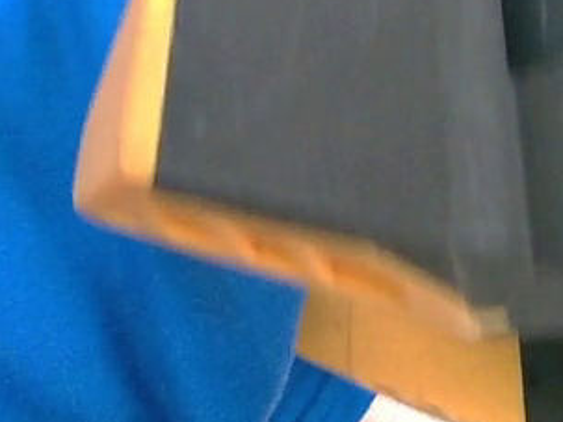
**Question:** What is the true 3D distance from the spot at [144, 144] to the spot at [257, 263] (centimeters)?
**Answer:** Somewhere around 1.8 cm.

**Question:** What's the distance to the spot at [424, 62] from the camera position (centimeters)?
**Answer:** Roughly 6.7 cm.

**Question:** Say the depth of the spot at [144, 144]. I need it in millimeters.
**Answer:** About 77 mm from the camera.

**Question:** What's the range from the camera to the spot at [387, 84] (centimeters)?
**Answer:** 6.8 cm, roughly.

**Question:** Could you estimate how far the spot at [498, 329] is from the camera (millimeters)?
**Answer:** The spot at [498, 329] sits about 68 mm away.

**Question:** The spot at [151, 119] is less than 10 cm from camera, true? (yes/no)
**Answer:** yes

